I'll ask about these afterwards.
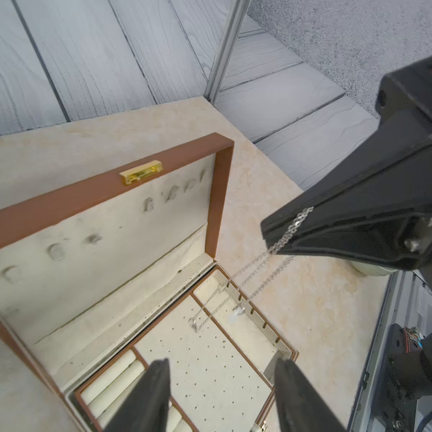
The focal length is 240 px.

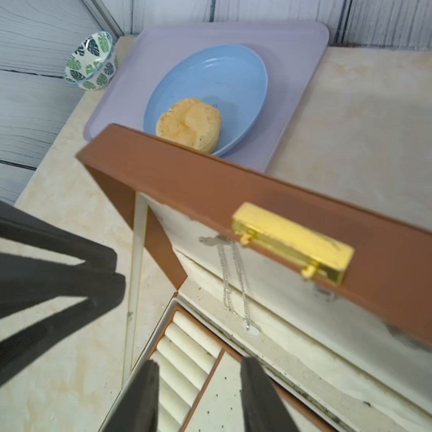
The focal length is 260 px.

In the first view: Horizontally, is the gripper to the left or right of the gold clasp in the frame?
Right.
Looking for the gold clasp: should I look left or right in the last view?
Right.
